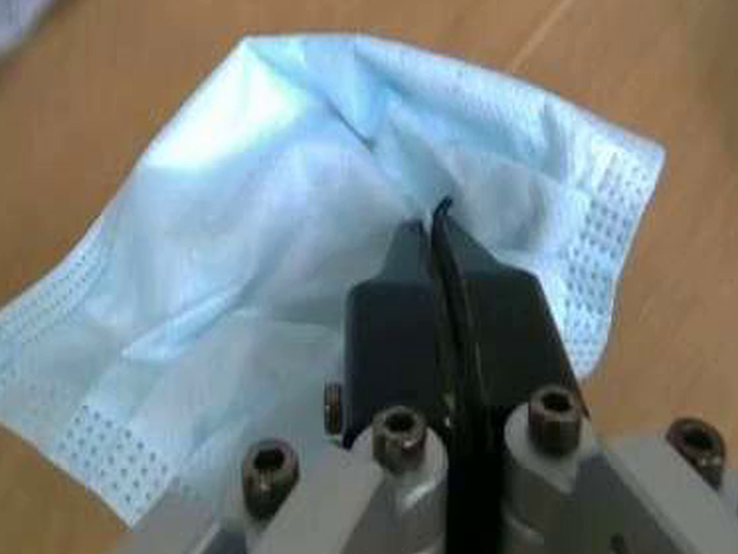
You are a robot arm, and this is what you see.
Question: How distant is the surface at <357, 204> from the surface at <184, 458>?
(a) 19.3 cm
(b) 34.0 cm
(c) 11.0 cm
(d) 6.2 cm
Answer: d

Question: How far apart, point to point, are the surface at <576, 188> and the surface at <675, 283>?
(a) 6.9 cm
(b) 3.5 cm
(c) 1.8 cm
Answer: b

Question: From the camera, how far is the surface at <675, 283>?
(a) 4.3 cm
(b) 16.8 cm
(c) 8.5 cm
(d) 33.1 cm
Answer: b

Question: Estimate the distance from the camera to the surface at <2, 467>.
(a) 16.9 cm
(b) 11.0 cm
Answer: a

